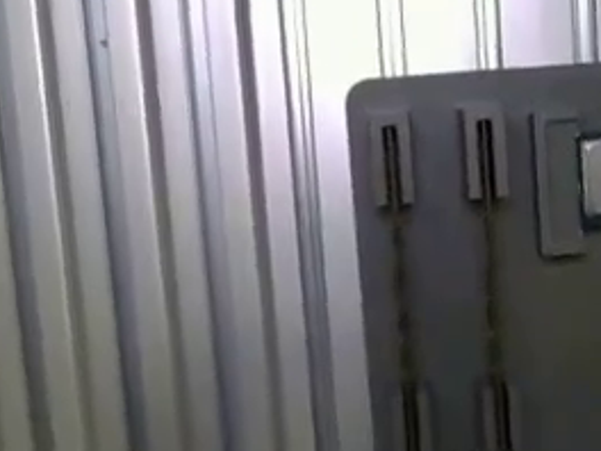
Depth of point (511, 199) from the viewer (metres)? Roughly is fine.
0.35 metres
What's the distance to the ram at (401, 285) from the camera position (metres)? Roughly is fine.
0.36 metres
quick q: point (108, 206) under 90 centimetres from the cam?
yep
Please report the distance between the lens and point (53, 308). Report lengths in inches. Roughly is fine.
15 inches
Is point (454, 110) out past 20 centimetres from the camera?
yep
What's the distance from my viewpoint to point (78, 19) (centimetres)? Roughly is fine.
37 centimetres
